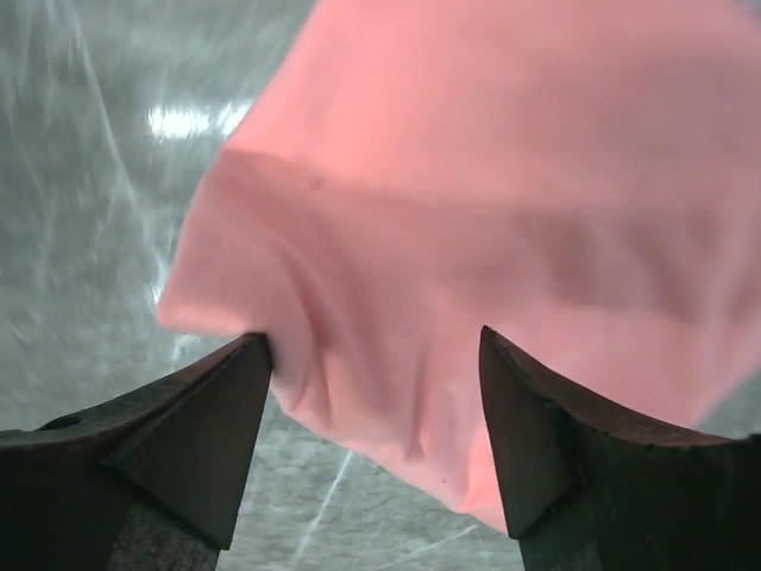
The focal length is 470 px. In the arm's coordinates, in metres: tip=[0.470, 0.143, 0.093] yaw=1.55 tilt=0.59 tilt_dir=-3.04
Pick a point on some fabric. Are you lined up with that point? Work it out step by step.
Fabric: at (529, 169)
Spot straight below the gripper: (387, 296)
Offset right in the picture ≈ 0.054 m
Offset up in the picture ≈ 0.051 m
Picture right, in the arm's axes = (cos(yaw), sin(yaw)) = (cos(1.55), sin(1.55)) = (0.021, 1.000)
Picture up, in the arm's axes = (-sin(yaw), cos(yaw)) = (-1.000, 0.021)
Move = offset right × picture right + offset up × picture up = 0.054 × (0.021, 1.000) + 0.051 × (-1.000, 0.021) = (-0.050, 0.055) m
New position = tip + move = (0.470, 0.143) + (-0.050, 0.055) = (0.420, 0.198) m
Length of the move = √((-0.050)² + 0.055²) = 0.074 m
Lined up (within 0.02 m)? 0.074 ≥ 0.02, so no
